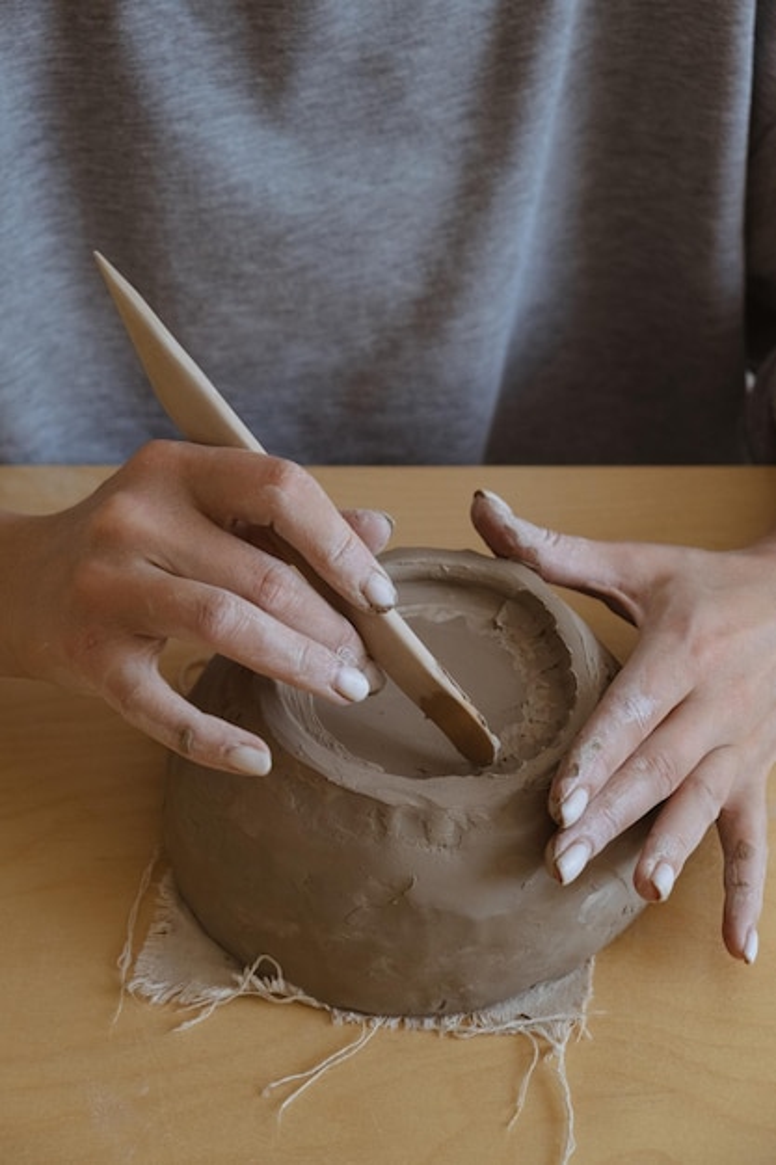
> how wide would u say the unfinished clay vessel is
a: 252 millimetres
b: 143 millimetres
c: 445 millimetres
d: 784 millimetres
b
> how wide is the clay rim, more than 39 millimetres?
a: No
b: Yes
b
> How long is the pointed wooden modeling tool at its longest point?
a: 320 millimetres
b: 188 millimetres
b
